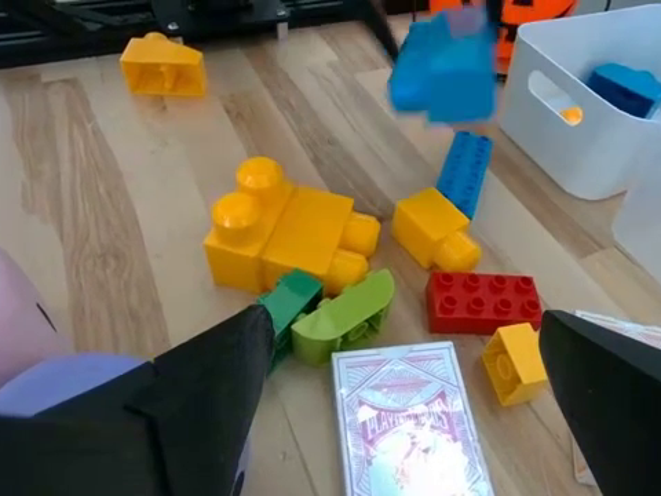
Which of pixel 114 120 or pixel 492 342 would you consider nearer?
pixel 492 342

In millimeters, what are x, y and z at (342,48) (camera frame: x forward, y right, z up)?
(471, 13, 209)

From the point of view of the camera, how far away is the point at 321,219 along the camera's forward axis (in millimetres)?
274

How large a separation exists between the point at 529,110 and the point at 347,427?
28.4 centimetres

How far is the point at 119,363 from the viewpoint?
0.539 ft

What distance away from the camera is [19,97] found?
1.285ft

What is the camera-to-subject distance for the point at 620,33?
15.50 inches

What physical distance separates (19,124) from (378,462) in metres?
0.367

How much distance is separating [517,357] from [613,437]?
0.152m

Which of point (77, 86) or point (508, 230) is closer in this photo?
point (508, 230)

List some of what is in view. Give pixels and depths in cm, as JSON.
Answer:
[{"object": "pink-and-white card", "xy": [406, 415], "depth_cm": 21.3}]

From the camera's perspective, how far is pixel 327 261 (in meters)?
0.255

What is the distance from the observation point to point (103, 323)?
0.261m

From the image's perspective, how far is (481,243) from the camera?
12.12 inches

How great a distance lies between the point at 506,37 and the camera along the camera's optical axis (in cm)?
43.6

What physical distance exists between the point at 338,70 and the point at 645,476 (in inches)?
17.02

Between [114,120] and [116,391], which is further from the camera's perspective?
[114,120]

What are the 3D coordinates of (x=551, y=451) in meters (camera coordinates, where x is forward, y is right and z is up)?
(0.221, 0.114, -0.105)
